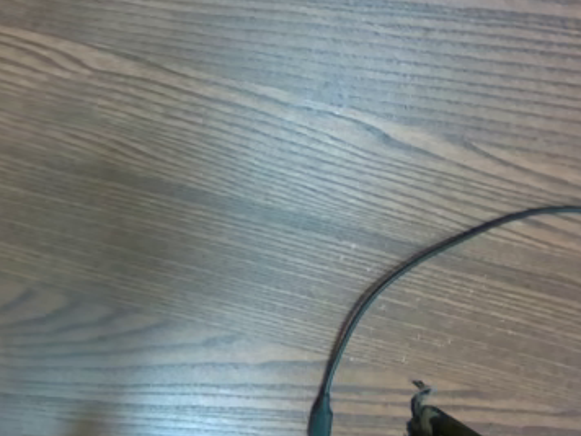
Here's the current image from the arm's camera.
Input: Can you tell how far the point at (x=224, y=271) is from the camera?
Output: I'd estimate 35.5 cm.
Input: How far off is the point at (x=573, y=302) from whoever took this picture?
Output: Estimated at 40.0 cm.
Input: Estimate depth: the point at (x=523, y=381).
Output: The point at (x=523, y=381) sits about 40.3 cm away.
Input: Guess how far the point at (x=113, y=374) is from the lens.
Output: Roughly 35.1 cm.
